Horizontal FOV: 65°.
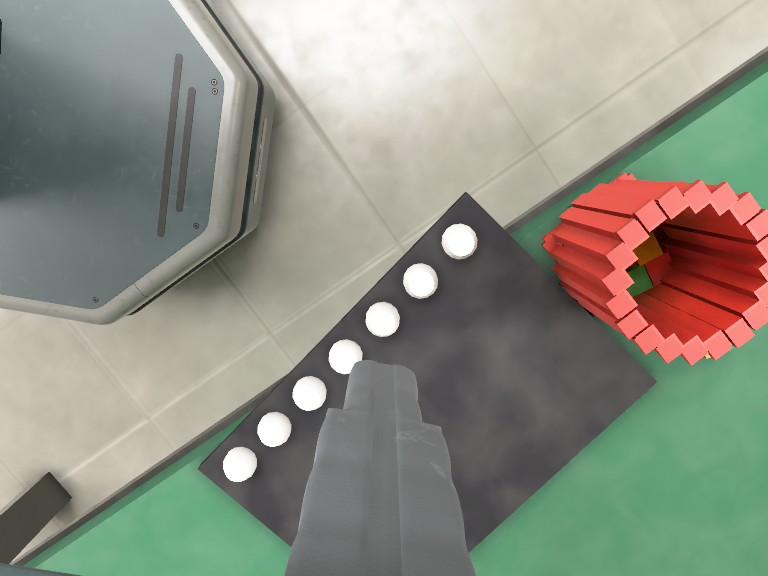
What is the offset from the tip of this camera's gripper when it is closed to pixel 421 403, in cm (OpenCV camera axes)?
(2.7, 4.1, 19.8)

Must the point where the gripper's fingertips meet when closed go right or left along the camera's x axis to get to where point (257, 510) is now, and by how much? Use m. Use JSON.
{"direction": "left", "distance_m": 0.086}

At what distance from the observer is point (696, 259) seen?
35.2cm

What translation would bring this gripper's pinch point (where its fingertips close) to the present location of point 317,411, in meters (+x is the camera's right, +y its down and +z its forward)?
(-0.043, 0.046, 0.199)

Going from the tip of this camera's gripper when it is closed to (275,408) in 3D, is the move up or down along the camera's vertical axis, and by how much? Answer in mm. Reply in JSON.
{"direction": "down", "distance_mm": 44}

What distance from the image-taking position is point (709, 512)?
427mm

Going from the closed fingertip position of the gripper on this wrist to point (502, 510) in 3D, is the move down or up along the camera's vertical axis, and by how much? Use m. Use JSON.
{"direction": "down", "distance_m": 0.118}

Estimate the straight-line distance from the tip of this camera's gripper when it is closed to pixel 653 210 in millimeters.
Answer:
166

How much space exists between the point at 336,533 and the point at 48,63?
89.6 cm

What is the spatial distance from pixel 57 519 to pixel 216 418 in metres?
0.40

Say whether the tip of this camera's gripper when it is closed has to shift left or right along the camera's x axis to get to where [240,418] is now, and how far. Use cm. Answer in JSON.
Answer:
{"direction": "left", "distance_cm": 10.4}

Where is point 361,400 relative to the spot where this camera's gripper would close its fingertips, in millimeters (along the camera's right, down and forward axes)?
(-4, -6, -39)

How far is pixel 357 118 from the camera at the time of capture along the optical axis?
107.0cm

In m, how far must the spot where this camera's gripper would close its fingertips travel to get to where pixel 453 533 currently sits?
0.10

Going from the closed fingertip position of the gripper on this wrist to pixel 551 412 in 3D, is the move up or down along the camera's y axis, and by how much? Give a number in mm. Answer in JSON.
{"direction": "down", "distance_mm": 47}

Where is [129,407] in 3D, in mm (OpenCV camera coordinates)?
(-499, 234, 1177)

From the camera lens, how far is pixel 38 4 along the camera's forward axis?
0.79m

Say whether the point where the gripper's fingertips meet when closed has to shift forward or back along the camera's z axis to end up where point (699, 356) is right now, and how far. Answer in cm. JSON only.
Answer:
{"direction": "forward", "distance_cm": 9.0}

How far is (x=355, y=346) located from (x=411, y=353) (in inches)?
1.49

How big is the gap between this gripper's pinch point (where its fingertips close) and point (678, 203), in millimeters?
176
